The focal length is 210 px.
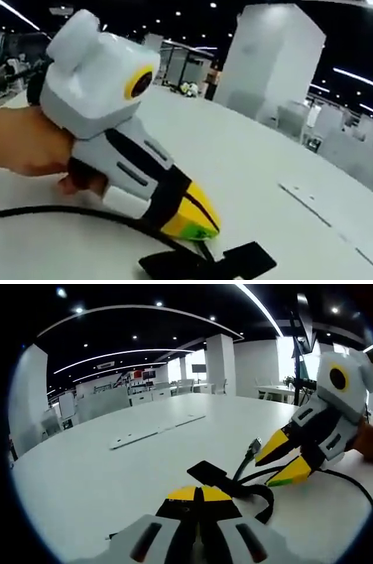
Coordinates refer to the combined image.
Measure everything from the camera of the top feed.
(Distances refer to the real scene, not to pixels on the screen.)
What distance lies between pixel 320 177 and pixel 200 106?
706mm

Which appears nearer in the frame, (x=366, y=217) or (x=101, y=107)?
(x=101, y=107)

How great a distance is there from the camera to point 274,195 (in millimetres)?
296

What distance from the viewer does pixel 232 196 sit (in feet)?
0.857

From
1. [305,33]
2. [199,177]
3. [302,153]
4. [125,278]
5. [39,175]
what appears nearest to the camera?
[125,278]

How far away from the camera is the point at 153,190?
0.145 metres

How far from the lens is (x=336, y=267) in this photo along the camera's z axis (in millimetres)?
158

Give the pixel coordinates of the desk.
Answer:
(317,254)

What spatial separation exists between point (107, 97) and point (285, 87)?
121.76 inches

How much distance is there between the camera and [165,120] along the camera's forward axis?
0.574 metres

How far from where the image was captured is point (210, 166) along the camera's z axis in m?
0.340

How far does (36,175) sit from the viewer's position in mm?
155

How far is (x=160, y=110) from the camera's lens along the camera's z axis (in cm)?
68.9

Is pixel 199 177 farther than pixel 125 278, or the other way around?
pixel 199 177

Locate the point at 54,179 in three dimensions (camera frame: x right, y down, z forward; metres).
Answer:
(-0.152, 0.035, 0.202)

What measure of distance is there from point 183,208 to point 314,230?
0.201 m

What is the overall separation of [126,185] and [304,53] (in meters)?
3.417

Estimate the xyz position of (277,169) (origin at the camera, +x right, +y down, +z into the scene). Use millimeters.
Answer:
(200, 59, 429)
